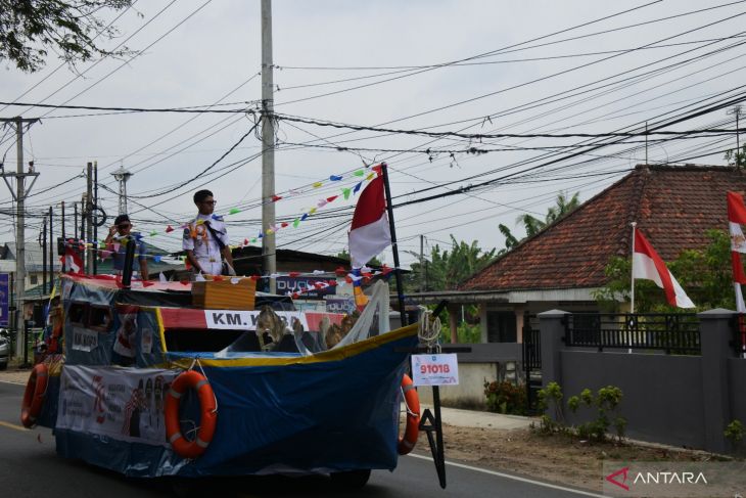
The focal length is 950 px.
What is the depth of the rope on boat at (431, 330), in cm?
758.2
